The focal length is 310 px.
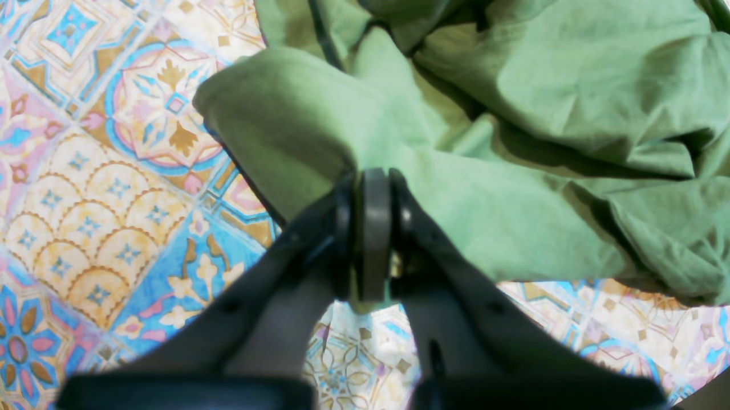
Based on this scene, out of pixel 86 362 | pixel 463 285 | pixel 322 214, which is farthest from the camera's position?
pixel 86 362

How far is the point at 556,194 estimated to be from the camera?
0.662ft

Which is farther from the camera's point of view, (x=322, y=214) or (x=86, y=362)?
(x=86, y=362)

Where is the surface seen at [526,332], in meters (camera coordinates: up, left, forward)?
(-0.023, -0.029, 0.057)

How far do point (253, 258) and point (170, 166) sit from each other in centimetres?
7.9

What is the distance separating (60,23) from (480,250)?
30.7cm

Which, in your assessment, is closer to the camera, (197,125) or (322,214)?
(322,214)

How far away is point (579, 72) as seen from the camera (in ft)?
0.641

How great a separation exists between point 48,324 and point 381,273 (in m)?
0.221

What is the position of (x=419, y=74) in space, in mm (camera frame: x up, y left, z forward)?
(90, -33, 208)

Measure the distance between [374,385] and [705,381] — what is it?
0.245m

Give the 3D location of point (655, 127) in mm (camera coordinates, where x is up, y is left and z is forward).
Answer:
(50, -177, 190)

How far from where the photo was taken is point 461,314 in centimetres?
6.4

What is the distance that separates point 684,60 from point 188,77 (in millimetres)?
317

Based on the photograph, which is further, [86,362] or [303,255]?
[86,362]

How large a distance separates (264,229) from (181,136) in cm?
8.0

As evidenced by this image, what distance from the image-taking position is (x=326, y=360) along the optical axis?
0.195m

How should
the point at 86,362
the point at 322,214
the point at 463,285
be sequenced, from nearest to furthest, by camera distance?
the point at 463,285
the point at 322,214
the point at 86,362

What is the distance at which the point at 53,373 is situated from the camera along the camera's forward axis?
181mm

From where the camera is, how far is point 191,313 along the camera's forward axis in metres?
0.190

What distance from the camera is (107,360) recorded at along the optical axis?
0.184 meters

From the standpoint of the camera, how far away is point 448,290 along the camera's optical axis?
6.9 cm

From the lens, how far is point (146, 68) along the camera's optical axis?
20.0 centimetres
